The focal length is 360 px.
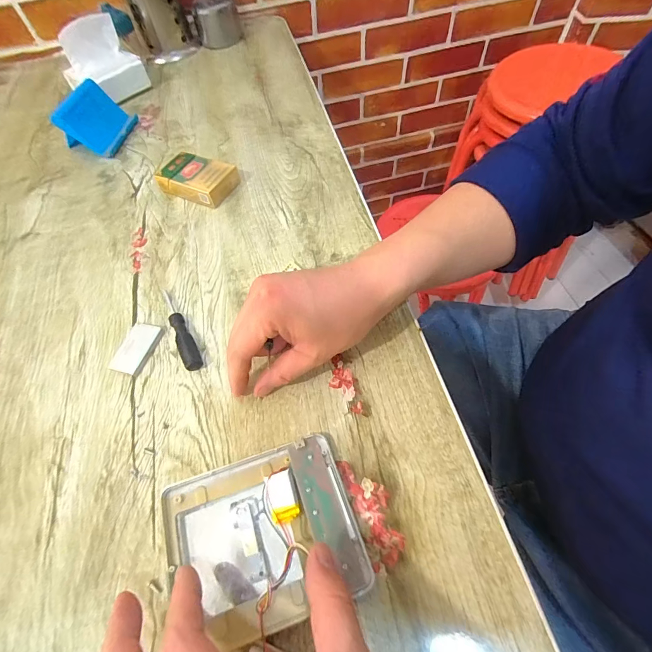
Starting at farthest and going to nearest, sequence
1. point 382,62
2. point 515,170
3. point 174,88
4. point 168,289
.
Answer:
point 382,62 → point 174,88 → point 168,289 → point 515,170

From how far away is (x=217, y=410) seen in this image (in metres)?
0.304

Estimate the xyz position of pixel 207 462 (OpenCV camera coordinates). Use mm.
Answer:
(-93, 106, 283)

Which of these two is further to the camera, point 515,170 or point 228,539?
point 515,170

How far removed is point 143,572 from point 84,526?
59 millimetres

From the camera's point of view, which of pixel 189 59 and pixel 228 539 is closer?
pixel 228 539

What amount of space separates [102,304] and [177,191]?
0.171 metres

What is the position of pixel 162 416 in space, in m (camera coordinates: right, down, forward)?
(-0.137, 0.076, 0.305)

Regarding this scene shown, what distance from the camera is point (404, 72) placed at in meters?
0.927

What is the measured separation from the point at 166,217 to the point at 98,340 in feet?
0.559

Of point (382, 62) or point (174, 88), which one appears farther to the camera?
point (382, 62)

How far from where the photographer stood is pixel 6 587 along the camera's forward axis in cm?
24.8

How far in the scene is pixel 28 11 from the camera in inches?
25.58

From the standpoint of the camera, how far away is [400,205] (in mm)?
843

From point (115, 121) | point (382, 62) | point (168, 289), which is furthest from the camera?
point (382, 62)

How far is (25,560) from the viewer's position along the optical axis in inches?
10.09

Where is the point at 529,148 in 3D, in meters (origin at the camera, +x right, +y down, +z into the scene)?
(0.172, -0.150, 0.307)

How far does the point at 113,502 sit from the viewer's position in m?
0.272

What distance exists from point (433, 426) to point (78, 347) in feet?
1.079

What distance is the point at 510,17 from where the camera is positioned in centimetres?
89.6

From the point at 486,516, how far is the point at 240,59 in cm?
76.8

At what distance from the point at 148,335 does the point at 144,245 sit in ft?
0.424

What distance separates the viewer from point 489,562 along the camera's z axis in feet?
0.769
